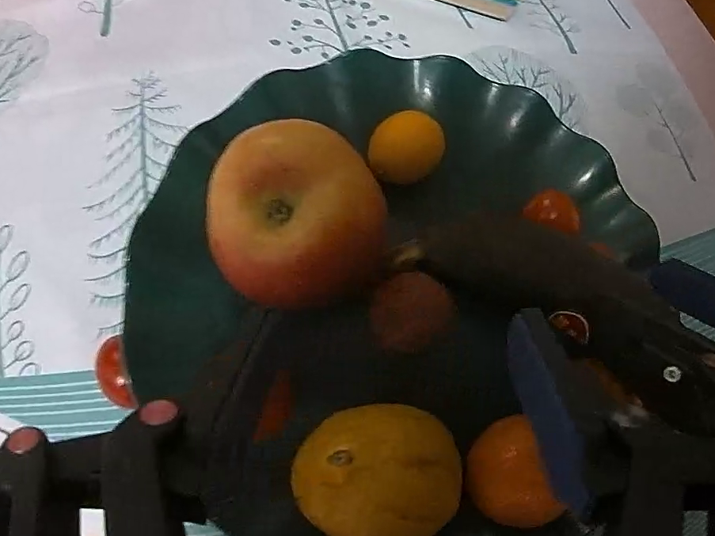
1. If someone pokes the left side of the apple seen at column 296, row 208 from the camera's perspective, does it slide farther or closer with respect to the small brown round fruit seen at column 411, row 309?
closer
2. Scanning the image left to right, which of the apple or the small brown round fruit seen at column 411, row 309 would the arm reach last?
the small brown round fruit
3. Would it be wrong to call the apple the smaller one compared with the small brown round fruit seen at column 411, row 309?
yes
4. Suppose the small brown round fruit seen at column 411, row 309 gets the label 'smaller item' and the apple gets 'larger item'. Is that labeling mistaken?
no
